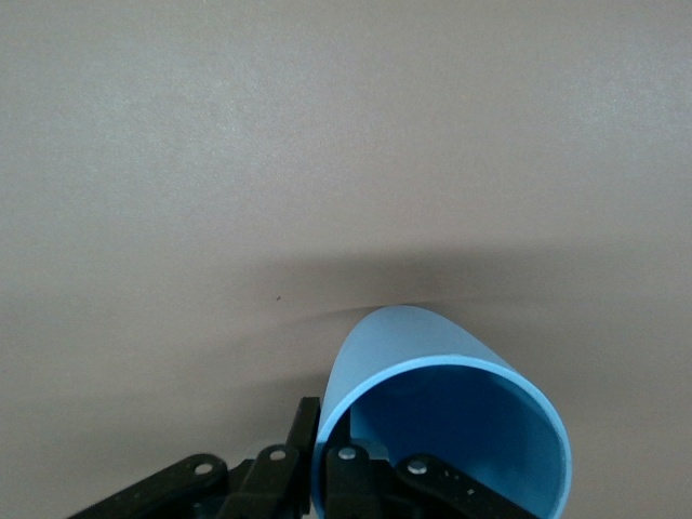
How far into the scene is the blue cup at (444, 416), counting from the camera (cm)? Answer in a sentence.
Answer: The depth is 20.6 cm.
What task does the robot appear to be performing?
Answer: Grasping a cup.
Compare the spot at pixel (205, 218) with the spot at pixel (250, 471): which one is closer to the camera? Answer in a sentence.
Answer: The spot at pixel (250, 471) sits closer.
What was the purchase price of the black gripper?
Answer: The photo cannot show its price.
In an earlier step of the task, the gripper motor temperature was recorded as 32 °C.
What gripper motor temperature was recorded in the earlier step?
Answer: The recorded gripper motor temperature was 32 °C.
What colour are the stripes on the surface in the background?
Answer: The surface is plain, without stripes.
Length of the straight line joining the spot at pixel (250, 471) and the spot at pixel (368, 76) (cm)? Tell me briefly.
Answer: 16.9 cm
